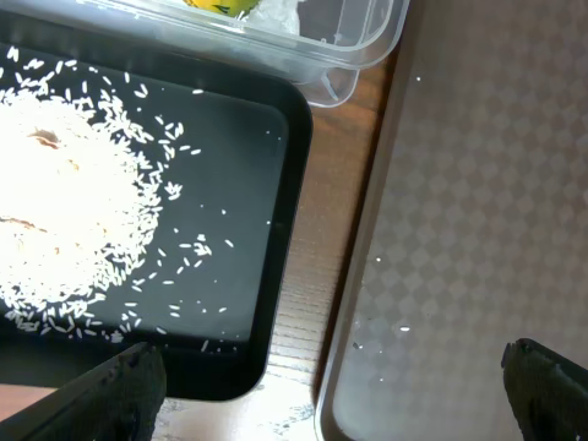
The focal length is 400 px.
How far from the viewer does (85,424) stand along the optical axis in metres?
0.074

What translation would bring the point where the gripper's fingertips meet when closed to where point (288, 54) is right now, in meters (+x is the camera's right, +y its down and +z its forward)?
(-0.011, -0.125, 0.124)

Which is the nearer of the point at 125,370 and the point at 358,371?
the point at 125,370

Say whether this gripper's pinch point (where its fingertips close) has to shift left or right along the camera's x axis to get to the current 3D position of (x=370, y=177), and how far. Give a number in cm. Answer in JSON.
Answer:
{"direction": "right", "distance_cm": 4.4}

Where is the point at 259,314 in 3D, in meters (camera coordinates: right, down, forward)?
(-0.022, 0.062, 0.268)

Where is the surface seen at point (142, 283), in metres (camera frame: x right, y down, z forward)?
(-0.095, 0.040, 0.261)

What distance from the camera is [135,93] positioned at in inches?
9.65

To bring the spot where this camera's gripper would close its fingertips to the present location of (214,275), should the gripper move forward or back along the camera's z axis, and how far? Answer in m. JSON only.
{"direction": "forward", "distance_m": 0.169}

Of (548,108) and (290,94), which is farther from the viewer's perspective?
(548,108)

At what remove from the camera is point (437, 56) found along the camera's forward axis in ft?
0.844

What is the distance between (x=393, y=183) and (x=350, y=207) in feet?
0.111

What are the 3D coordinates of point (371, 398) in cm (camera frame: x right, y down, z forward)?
(5.7, 13.1, 28.7)

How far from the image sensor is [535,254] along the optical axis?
11.13 inches

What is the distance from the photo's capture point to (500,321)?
28.8cm

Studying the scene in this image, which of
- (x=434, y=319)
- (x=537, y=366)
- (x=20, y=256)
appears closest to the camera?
(x=537, y=366)

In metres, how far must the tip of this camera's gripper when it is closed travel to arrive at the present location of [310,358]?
0.195

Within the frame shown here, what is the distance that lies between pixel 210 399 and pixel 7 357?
122mm

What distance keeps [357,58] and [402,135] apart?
0.111 meters

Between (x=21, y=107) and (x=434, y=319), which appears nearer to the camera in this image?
(x=21, y=107)

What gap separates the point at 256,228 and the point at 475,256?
15.9 centimetres

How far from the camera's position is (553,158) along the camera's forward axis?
274 millimetres

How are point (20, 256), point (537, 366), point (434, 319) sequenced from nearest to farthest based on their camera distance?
point (537, 366)
point (20, 256)
point (434, 319)

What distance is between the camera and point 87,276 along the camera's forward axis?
257 mm

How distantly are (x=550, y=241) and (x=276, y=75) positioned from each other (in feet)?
0.763

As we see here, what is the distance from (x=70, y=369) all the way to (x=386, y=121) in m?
0.251

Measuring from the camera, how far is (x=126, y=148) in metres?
0.249

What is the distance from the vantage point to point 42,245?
0.828 feet
